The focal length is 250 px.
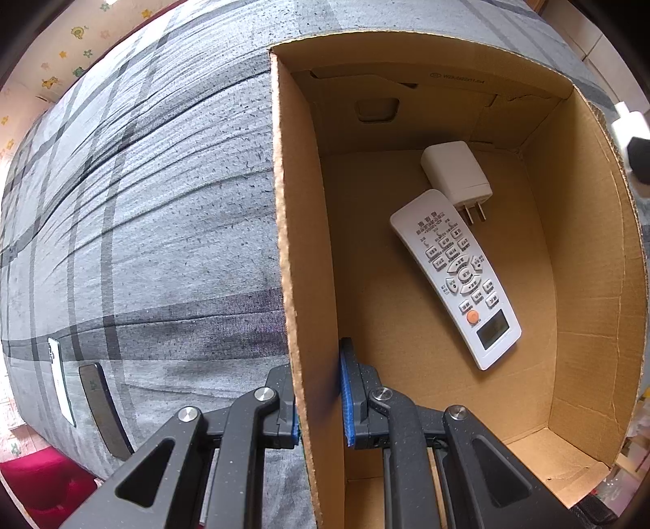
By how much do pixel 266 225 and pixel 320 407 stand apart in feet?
0.503

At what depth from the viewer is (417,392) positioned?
0.168m

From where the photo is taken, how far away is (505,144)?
0.161m

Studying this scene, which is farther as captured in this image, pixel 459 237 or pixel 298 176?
pixel 459 237

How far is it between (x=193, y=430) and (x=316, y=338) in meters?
0.052

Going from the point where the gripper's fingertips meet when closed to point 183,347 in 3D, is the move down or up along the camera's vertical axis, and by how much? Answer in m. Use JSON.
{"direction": "down", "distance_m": 0.027}

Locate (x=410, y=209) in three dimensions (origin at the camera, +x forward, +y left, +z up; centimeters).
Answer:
(15.6, -6.1, 4.8)

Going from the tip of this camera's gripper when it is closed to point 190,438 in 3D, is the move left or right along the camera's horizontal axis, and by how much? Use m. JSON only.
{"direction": "left", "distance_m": 0.037}

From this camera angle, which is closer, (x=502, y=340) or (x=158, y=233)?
(x=502, y=340)

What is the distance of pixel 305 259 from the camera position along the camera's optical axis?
8.7 cm

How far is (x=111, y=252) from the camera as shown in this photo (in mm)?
227

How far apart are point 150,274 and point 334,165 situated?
20.6 centimetres

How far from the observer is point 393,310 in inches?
6.90

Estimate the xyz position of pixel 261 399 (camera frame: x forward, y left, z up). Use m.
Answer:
(0.074, 0.019, -0.038)

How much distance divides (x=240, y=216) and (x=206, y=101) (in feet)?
0.581

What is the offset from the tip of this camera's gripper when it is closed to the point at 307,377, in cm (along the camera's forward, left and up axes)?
(-5.5, 0.4, 0.4)

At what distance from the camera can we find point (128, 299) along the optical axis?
21.7 cm

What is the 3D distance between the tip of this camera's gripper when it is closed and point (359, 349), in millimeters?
56

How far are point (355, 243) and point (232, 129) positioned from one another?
0.573ft

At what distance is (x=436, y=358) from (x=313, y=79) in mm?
203

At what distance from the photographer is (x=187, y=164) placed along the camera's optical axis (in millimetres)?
218

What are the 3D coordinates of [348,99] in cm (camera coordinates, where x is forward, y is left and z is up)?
(12.6, -1.7, 11.3)

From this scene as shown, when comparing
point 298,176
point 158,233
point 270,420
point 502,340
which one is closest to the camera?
point 270,420

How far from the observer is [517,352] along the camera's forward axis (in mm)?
158

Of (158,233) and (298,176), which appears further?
(158,233)

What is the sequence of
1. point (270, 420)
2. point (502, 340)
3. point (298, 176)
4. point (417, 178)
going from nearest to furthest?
1. point (270, 420)
2. point (298, 176)
3. point (502, 340)
4. point (417, 178)

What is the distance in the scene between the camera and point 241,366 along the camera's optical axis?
7.54 inches
